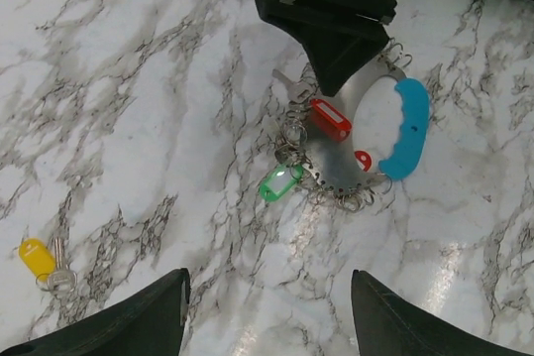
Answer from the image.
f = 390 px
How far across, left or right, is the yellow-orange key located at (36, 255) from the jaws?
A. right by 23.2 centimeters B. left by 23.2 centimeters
B
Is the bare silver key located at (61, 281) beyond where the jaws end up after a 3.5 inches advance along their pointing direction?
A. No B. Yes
B
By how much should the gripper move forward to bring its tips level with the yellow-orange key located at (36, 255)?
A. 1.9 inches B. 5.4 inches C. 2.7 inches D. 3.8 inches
B
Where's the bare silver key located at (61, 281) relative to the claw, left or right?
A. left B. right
A
